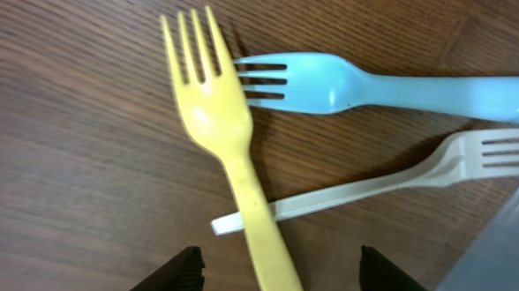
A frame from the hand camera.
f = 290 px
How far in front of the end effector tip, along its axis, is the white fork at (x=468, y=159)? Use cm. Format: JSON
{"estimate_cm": 5.7}
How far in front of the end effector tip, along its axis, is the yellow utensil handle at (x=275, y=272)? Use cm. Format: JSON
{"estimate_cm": 3.7}
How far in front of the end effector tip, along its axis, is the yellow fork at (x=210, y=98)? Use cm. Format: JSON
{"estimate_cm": 3.7}
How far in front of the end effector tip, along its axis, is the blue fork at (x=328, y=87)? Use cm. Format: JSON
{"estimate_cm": 5.5}
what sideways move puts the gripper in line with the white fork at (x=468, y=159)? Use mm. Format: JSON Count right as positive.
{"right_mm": 93}
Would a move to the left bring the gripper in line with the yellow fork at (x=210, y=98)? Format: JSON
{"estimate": true}
